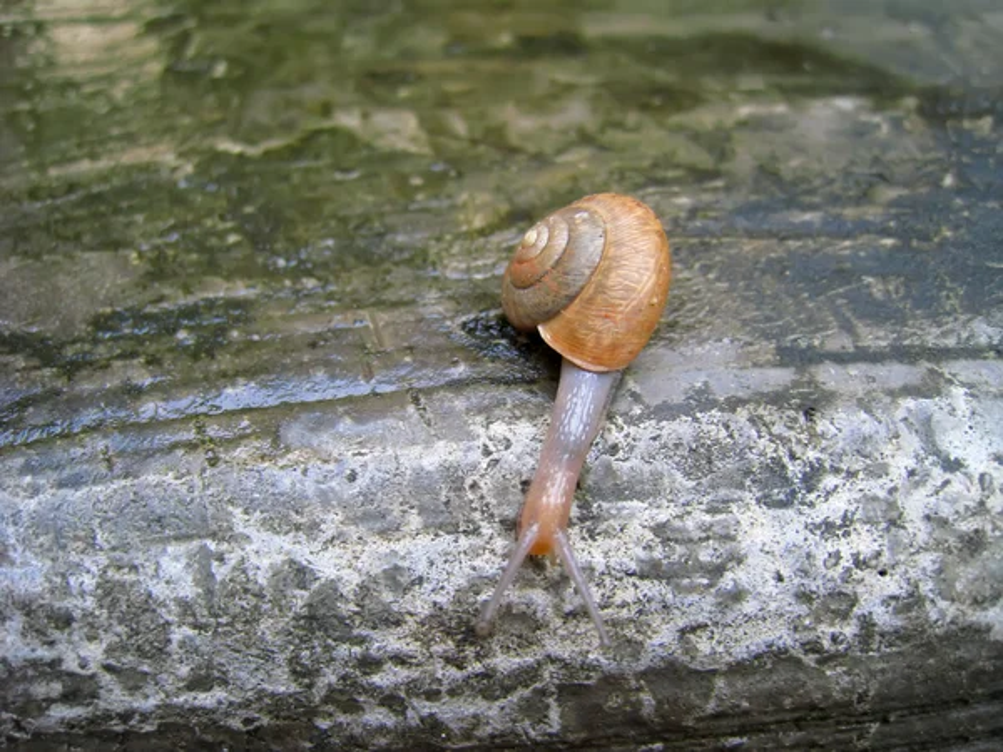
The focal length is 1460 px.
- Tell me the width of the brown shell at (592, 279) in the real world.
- I'd estimate 0.6in.
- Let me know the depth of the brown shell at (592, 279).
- Looks like 5.1in.
